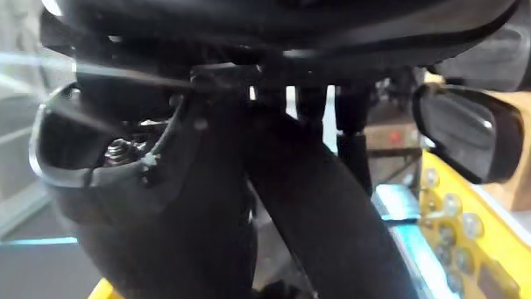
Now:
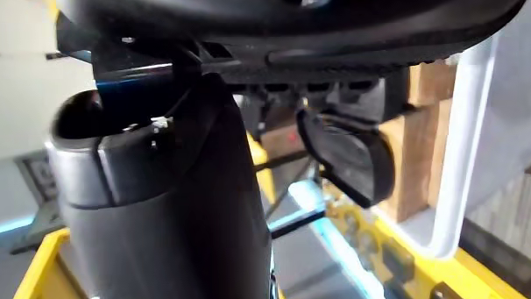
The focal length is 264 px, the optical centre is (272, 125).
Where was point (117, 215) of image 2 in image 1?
moved
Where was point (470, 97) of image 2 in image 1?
out of view
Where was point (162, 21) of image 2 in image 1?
on the gripper
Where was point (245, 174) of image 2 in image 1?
on the gripper
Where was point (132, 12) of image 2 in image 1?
on the gripper
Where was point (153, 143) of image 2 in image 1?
on the gripper
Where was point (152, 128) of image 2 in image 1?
on the gripper
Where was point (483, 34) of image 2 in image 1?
on the gripper
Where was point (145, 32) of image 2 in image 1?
on the gripper
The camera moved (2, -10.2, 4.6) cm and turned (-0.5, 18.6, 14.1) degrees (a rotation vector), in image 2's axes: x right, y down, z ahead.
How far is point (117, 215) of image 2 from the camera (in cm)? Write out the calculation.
Match in image 1: it moved, so can't triangulate
Depth ≈ 5.1 cm
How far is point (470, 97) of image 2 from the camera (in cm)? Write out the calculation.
Match in image 1: out of view, so can't triangulate
Depth ≈ 27.6 cm
